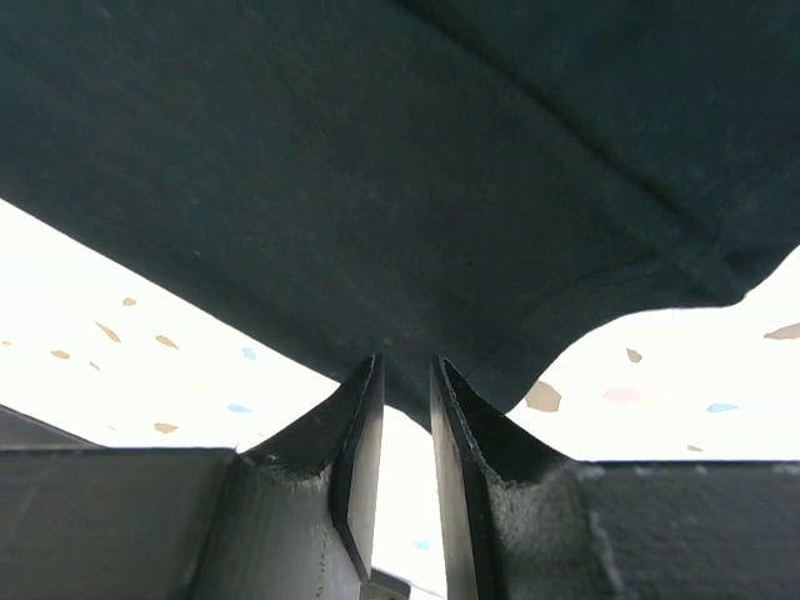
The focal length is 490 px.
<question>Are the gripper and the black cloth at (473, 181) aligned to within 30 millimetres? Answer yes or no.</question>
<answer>no</answer>
